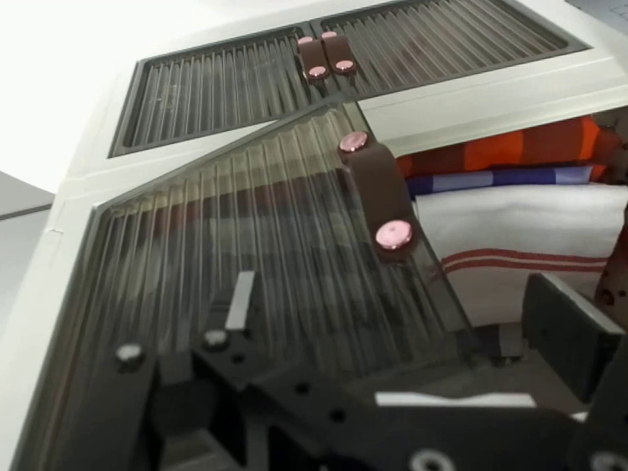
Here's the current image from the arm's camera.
Query: please estimate depth for the white cloth located at x=519, y=220
Result: I'd estimate 15.4 inches.
Query: Say the depth of pixel x=589, y=82.
Result: Maybe 13.5 inches.
Query: Between pixel x=393, y=32 and pixel x=133, y=394, what's closest to the camera?
Result: Pixel x=133, y=394 is in front.
Query: From the camera's point of view, is pixel x=601, y=193 or pixel x=177, y=70 farther away?
Result: Looks like pixel x=177, y=70.
Query: Checking: how far is pixel x=282, y=93 from my camera right now?
Result: The camera is 16.0 inches from pixel x=282, y=93.
Query: Need depth of pixel x=459, y=128 from the camera.
Result: Its depth is about 13.5 inches.
